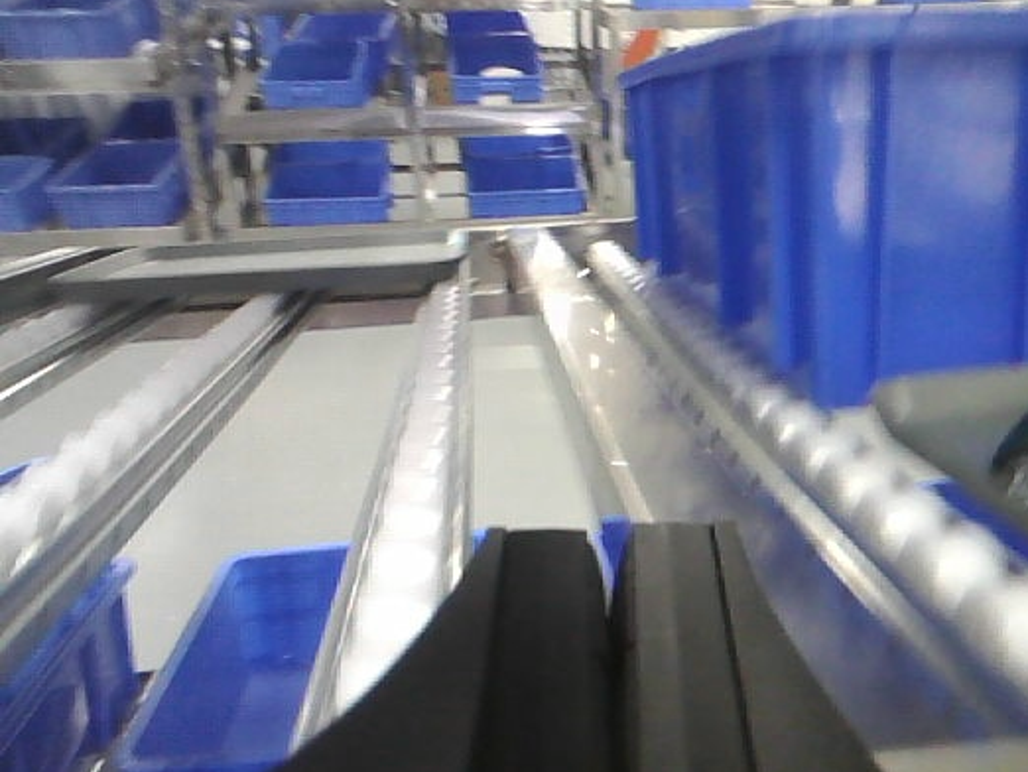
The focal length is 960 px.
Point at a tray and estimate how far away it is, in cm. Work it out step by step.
Location: (369, 264)
Endpoints: (77, 269), (459, 260)
Size in the image = √((459 − 77)² + (269 − 260)²) = 382 px
Physical size ≈ 34.8 cm
Distance from the camera = focal length × physical size / size in the image = 960 × 34.8 / 382 = 87.5 cm
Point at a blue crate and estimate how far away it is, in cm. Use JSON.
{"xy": [217, 717], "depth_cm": 113.8}
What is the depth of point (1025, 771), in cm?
18.2
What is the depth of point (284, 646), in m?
1.26
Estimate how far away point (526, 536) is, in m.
0.11
